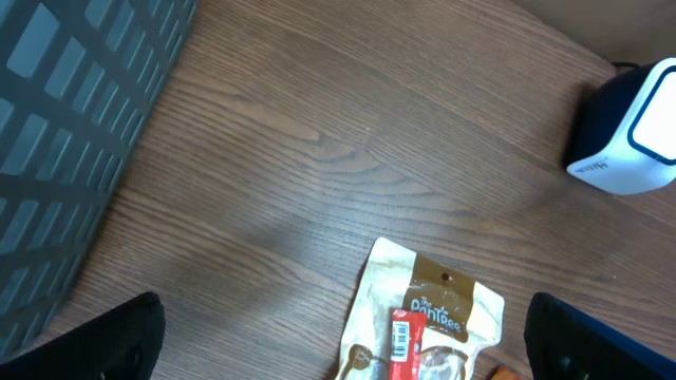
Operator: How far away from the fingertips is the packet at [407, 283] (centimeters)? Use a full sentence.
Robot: The packet at [407, 283] is located 24 cm from the end effector's fingertips.
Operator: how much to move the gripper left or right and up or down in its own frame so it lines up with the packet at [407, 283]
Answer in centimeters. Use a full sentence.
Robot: To center the packet at [407, 283] on the tool axis, the gripper moves 6 cm to the right and 15 cm down.
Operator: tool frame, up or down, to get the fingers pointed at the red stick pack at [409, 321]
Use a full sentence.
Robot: In the gripper frame, the vertical direction toward the red stick pack at [409, 321] is down.
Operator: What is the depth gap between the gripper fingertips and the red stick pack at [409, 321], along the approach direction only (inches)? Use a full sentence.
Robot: The approach depth from the fingertips to the red stick pack at [409, 321] is about 6 in.
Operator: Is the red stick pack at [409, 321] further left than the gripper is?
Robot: no
